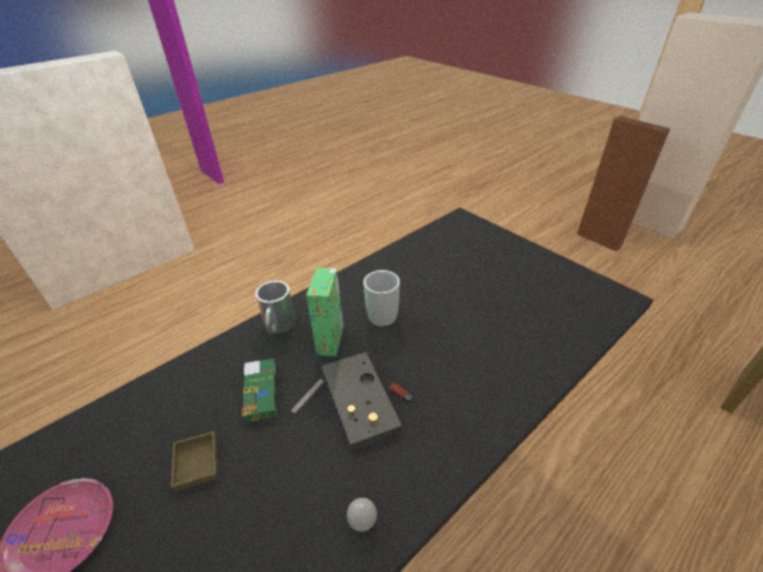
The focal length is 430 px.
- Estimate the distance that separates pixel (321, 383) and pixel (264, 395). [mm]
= 107
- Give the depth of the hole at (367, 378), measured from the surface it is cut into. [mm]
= 11
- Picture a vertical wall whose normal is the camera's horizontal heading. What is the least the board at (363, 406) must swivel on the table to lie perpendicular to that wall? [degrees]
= 21
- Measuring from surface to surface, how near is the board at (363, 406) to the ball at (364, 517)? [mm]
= 92
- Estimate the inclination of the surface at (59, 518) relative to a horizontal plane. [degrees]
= 0
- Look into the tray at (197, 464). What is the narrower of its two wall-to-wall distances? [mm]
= 60
